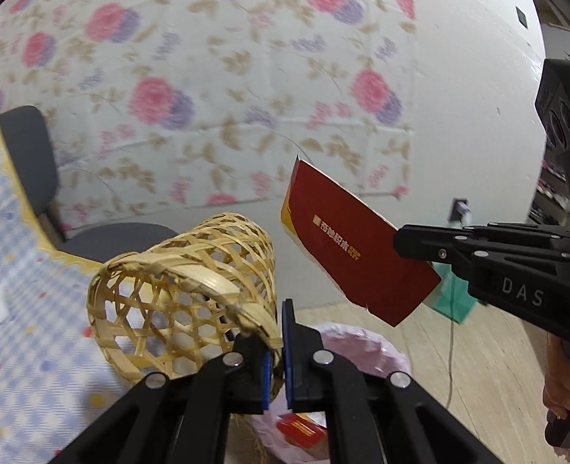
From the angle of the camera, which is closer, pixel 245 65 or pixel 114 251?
pixel 114 251

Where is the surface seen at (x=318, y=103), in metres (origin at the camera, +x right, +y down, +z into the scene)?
(0.077, -0.292, 0.501)

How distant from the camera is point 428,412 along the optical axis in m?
0.046

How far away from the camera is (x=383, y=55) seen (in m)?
0.452

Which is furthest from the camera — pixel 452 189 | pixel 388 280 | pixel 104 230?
pixel 452 189

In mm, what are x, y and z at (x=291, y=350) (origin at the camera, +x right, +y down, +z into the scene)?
(3, 41, 79)

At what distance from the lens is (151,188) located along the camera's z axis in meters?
0.523

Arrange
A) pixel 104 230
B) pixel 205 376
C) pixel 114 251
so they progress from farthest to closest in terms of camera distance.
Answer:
1. pixel 104 230
2. pixel 114 251
3. pixel 205 376

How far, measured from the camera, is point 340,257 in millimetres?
195

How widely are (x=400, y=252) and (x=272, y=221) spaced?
0.496 meters

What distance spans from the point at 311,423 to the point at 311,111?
2.152 feet

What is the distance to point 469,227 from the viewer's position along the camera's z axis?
0.122m

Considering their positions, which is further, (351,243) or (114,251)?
(114,251)

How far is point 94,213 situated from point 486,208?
1350 mm

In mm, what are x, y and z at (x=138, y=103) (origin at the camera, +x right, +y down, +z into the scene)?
(-316, -290, 421)

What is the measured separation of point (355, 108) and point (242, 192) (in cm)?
34.0

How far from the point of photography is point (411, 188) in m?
0.652

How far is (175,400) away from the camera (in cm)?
5.8

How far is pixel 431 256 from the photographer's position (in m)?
0.124

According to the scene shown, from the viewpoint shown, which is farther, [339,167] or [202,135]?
[339,167]

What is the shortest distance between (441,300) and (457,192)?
1.269 feet

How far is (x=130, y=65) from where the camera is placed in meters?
0.368
